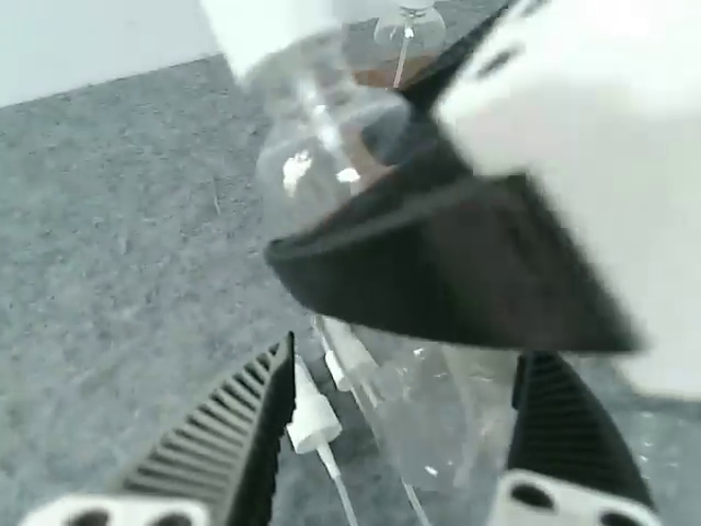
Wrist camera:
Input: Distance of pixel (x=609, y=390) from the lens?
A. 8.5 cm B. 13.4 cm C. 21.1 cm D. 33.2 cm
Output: C.
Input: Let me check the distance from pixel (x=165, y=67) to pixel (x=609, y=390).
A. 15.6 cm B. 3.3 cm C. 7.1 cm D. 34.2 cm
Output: D.
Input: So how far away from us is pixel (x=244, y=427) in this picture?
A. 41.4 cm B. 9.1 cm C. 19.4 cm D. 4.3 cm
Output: B.
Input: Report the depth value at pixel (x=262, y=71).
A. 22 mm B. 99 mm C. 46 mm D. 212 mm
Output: B.
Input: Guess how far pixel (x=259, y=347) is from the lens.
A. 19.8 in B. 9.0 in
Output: B.
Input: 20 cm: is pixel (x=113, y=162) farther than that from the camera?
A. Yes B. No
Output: A.
